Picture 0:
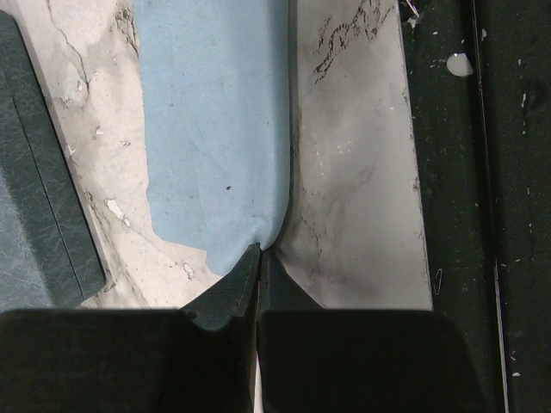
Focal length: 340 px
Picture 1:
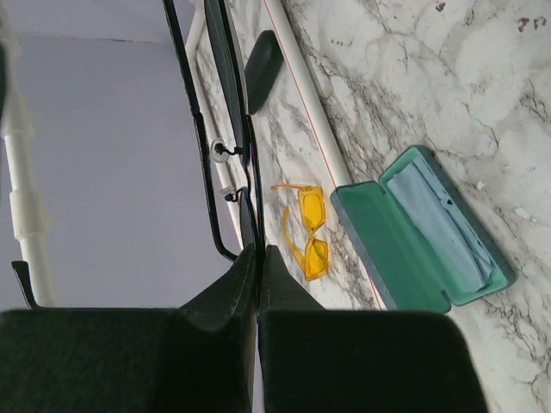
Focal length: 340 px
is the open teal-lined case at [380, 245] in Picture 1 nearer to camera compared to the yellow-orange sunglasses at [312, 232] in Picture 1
Yes.

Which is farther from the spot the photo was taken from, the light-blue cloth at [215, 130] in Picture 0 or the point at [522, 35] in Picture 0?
The light-blue cloth at [215, 130] in Picture 0, by depth.

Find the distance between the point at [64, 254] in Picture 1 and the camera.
The point at [64, 254] in Picture 1 sits about 24.8 in away.

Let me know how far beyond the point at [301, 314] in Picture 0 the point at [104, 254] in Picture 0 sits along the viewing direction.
Something like 6.4 in.

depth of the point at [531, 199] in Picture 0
Estimated at 4.4 in.

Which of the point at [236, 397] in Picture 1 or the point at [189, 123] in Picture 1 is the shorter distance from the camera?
The point at [236, 397] in Picture 1 is closest.

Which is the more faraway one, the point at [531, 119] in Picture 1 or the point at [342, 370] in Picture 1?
The point at [531, 119] in Picture 1, I'd say.

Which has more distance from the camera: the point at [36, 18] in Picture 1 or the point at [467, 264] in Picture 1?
Farther: the point at [36, 18] in Picture 1

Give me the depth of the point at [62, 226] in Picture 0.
It's about 7.1 in away.

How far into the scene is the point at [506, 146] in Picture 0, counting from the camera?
Approximately 4.4 in.

